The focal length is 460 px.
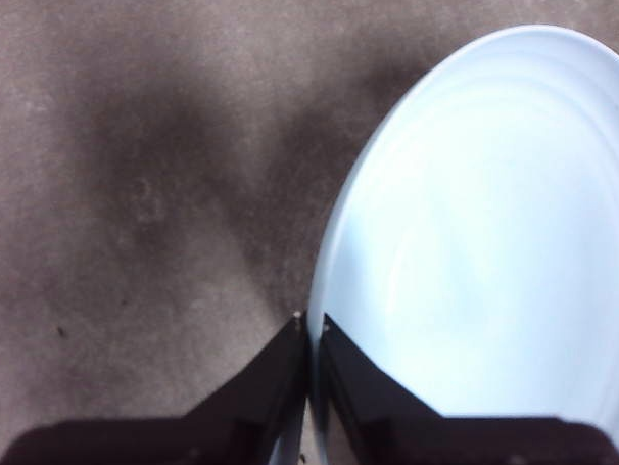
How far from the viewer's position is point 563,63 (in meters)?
0.172

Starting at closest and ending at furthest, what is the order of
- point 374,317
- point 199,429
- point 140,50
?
point 199,429 → point 374,317 → point 140,50

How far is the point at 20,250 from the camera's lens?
21.6cm

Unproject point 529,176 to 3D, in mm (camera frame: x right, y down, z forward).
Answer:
(88, -22, 186)

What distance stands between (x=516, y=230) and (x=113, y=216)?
0.599 feet

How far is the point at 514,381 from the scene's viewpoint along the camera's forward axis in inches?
7.35

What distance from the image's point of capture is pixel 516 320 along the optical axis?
18.7cm

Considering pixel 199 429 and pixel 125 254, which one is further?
pixel 125 254

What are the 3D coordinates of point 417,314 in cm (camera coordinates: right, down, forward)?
(3.9, 3.0, 16.7)

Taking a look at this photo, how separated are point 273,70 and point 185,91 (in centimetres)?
4.9

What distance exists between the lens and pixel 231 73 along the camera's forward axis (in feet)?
0.830

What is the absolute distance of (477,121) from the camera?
0.169 m

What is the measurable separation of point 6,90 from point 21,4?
48 mm

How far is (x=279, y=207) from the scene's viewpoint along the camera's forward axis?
9.51 inches

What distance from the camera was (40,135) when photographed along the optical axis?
22.8 cm

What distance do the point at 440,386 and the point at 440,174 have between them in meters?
0.078

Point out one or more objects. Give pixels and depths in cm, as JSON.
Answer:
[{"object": "plate", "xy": [487, 245], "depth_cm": 18.0}]

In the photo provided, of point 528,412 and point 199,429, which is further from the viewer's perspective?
point 528,412
